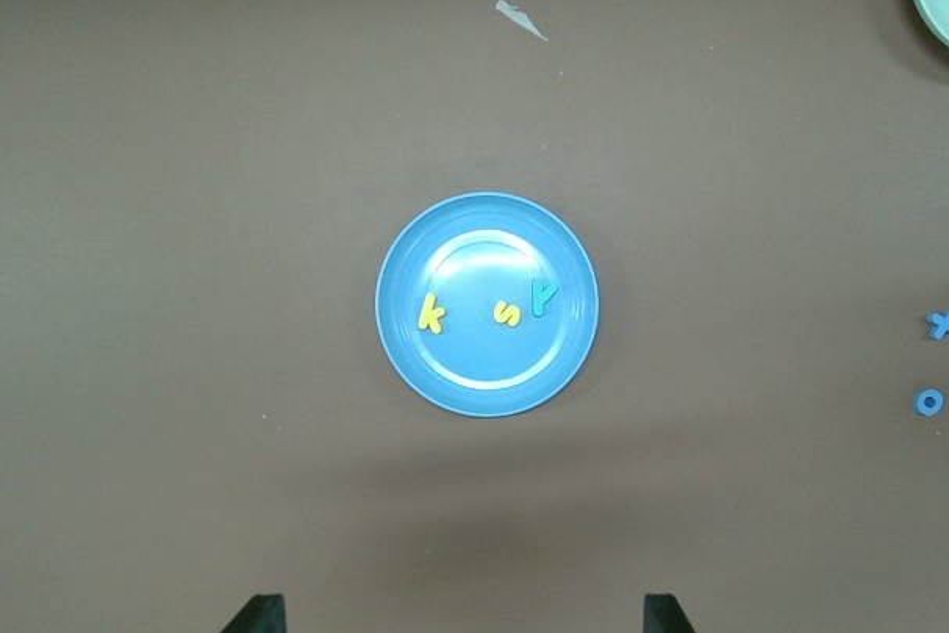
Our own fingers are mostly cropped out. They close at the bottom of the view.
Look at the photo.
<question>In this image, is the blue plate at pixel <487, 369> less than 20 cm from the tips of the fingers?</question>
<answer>no</answer>
